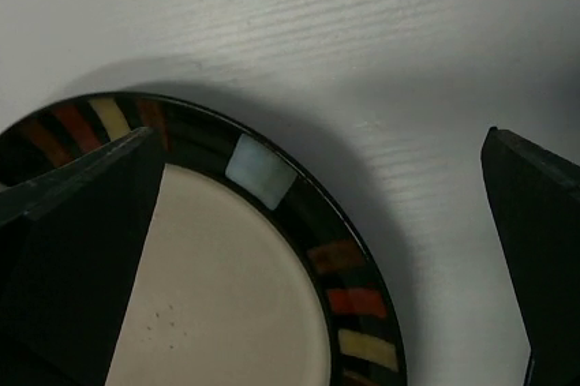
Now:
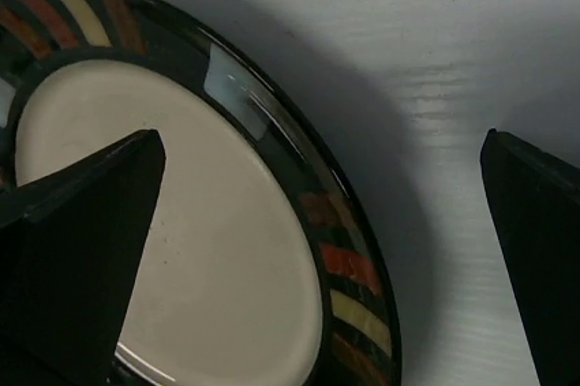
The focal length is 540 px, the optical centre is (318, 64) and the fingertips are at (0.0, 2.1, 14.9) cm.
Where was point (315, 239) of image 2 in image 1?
[322, 287]
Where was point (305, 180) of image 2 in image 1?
[315, 236]
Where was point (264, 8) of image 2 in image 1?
[268, 106]
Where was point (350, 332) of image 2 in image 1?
[358, 364]
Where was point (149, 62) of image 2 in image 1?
[172, 157]
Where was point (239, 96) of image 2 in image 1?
[258, 174]
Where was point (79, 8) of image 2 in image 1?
[112, 118]
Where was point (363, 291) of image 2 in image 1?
[368, 321]
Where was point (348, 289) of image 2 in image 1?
[355, 325]
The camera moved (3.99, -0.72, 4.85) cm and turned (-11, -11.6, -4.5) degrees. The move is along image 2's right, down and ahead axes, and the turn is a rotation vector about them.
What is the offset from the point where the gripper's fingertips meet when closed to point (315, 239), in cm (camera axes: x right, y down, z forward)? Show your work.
In image 1: (322, 287)
Lens distortion: small
With the camera's turn undone = (322, 287) rotated by (11, 11.6, 4.5) degrees = (417, 180)
Shift in x = 417 - 315 = 102 px
Pixels from centre = 417 - 318 = 99 px
Depth = (focal length * move right - pixels from centre * move ahead) / shift = (540 * 3.99 - 99 * 4.85) / 102 = (2154.6 - 480.15) / 102 = 1674.45 / 102 = 16.4 cm
Right of the camera = (x - centre x) * depth / focal length = (315 - 318) * 16.4 / 540 = -0.1 cm
Down from the camera = (y - centre y) * depth / focal length = (239 - 64) * 16.4 / 540 = 5.3 cm
Offset = (right, down, depth) - fingertips = (-0.1, 5.3, 16.4) - (0.0, 2.1, 14.9) = (-0.1, 3.2, 1.5) cm
Between the fingers? no
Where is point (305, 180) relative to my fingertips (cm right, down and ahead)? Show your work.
In image 1: (315, 236)
Lens distortion: small
With the camera's turn undone = (315, 236) rotated by (11, 11.6, 4.5) degrees = (414, 132)
Shift in x = 414 - 305 = 109 px
Pixels from centre = 414 - 318 = 96 px
Depth = (focal length * move right - pixels from centre * move ahead) / shift = (540 * 3.99 - 96 * 4.85) / 109 = (2154.6 - 465.6) / 109 = 1689 / 109 = 15.5 cm
Right of the camera = (x - centre x) * depth / focal length = (305 - 318) * 15.5 / 540 = -0.4 cm
Down from the camera = (y - centre y) * depth / focal length = (180 - 64) * 15.5 / 540 = 3.3 cm
Offset = (right, down, depth) - fingertips = (-0.4, 3.3, 15.5) - (0.0, 2.1, 14.9) = (-0.4, 1.2, 0.6) cm
Between the fingers? maybe
